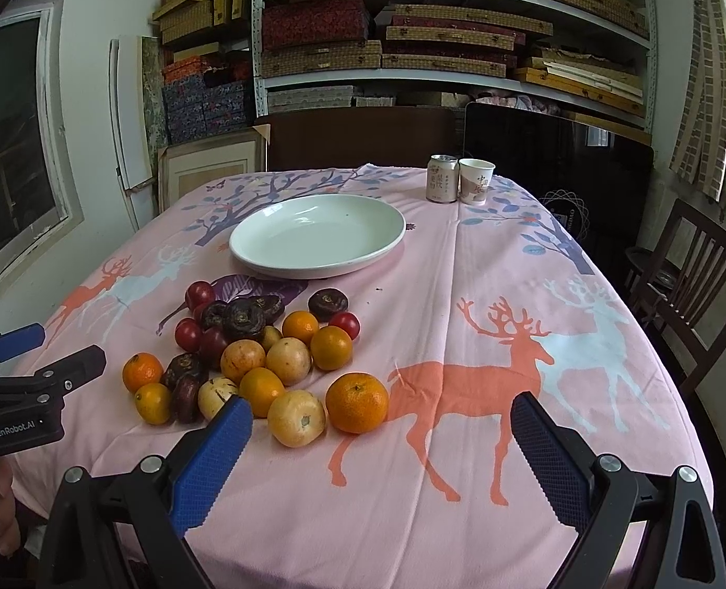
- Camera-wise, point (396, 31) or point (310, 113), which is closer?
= point (396, 31)
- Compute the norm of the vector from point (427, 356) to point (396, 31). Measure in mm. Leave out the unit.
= 1353
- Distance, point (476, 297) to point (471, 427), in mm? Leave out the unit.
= 172
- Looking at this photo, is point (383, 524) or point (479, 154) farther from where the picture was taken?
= point (479, 154)
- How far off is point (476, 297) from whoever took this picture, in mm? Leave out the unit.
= 354
